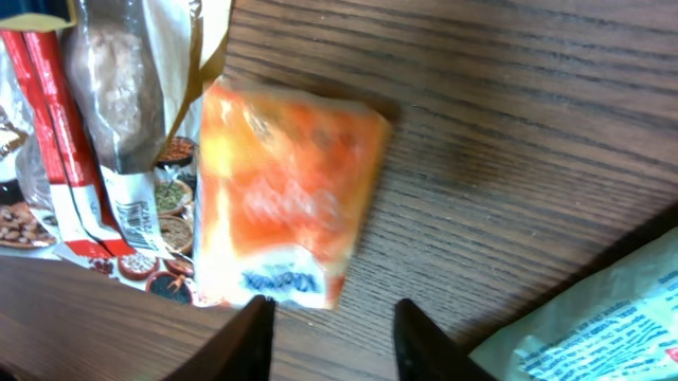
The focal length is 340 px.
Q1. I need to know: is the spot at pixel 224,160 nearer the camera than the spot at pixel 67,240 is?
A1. yes

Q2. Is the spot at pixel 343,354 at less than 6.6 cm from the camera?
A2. no

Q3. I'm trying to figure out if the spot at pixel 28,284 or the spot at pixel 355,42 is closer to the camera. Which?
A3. the spot at pixel 355,42

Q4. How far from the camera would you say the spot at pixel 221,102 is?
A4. 9.7 cm

